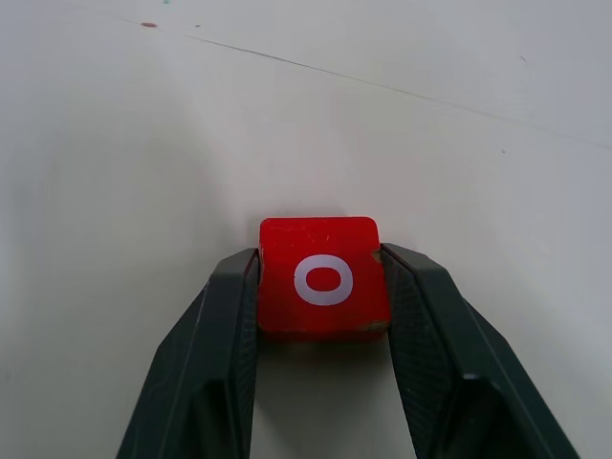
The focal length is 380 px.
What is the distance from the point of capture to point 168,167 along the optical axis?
123mm

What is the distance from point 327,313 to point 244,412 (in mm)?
30

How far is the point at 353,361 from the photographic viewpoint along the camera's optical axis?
100 mm

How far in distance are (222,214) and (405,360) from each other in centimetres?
6.8

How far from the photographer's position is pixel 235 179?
0.401ft

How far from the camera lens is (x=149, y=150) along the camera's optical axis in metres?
0.127

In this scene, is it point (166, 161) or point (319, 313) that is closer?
point (319, 313)

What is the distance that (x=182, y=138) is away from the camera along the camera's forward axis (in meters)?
0.130

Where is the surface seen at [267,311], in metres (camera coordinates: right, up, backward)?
(-0.008, -0.019, -0.089)

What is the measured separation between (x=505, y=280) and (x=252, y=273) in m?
0.074

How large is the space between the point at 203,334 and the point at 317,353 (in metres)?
0.046

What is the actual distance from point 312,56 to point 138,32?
2.93 inches

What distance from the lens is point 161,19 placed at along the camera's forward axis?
16.4 centimetres

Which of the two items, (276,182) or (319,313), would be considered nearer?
(319,313)

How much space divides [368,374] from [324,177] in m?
0.061

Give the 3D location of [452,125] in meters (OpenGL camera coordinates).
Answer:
(0.057, 0.038, -0.140)

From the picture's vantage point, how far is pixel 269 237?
9.9 centimetres

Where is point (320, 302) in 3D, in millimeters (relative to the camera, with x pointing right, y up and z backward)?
(5, -18, -90)

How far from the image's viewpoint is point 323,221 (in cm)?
10.1

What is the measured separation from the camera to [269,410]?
0.297 feet
